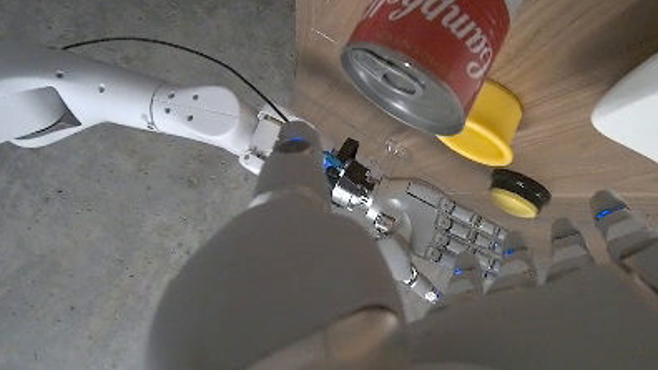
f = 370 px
Out of the can near column 446, row 4 and pixel column 2, row 136, which one is the farther away?
pixel column 2, row 136
what is distance of pixel column 459, row 32 to the camera
about 5.8 inches
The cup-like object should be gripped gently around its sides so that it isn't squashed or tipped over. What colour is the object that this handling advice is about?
Yellow
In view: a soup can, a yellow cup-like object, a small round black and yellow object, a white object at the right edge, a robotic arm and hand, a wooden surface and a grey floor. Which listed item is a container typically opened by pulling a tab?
Can
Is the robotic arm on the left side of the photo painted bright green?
No, it's white.
